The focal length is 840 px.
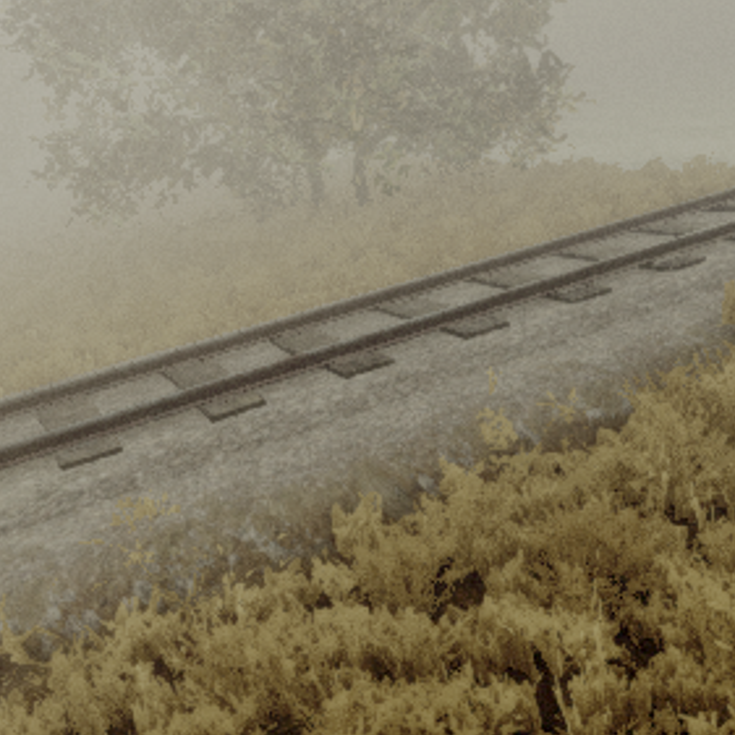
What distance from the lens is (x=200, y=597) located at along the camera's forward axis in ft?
18.6

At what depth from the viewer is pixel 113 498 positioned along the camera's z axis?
677cm

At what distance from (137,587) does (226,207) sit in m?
20.5

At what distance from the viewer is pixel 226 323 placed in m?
12.4

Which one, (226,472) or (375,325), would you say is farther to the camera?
(375,325)

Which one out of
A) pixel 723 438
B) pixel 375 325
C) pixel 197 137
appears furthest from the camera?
pixel 197 137

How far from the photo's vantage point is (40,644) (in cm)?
547

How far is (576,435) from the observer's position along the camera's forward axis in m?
7.20

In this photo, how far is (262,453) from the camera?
7144 mm

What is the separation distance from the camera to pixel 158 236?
21.9 m

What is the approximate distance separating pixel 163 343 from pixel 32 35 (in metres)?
8.80

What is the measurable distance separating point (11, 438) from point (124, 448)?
1.60 meters

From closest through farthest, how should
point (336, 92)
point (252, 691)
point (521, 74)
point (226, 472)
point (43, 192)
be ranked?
point (252, 691) → point (226, 472) → point (336, 92) → point (521, 74) → point (43, 192)

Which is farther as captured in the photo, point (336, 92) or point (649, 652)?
point (336, 92)

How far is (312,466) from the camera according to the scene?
676 cm

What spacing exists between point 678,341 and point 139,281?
1152 cm

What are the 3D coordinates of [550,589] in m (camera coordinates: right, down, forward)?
(1.08, 1.34, 5.00)

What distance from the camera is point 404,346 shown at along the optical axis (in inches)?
349

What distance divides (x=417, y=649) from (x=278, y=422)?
10.2 ft

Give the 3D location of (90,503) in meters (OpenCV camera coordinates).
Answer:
(-2.29, 1.13, 6.72)

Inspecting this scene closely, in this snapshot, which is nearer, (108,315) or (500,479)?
(500,479)

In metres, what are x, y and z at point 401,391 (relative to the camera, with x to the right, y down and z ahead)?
(0.30, 0.24, 7.92)

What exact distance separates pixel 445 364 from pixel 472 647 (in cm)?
382
